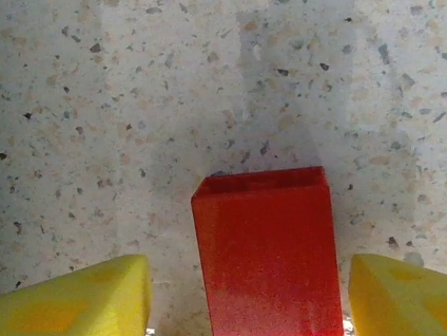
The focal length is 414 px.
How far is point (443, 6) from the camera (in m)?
0.094
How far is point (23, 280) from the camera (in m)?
0.122
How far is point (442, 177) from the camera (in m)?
0.102
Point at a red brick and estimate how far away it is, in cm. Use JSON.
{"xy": [268, 255], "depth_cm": 9.3}
